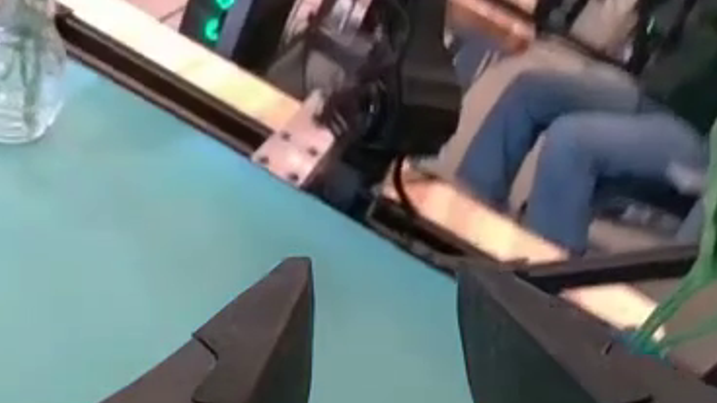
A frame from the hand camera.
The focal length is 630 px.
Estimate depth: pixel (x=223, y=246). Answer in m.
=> 0.475 m from the camera.
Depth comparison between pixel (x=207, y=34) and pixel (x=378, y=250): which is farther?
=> Pixel (x=207, y=34) is the more distant one.
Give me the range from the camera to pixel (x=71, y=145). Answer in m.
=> 0.486 m.
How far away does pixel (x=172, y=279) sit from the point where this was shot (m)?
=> The depth is 0.433 m.
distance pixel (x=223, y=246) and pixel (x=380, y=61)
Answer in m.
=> Just about 0.186 m.
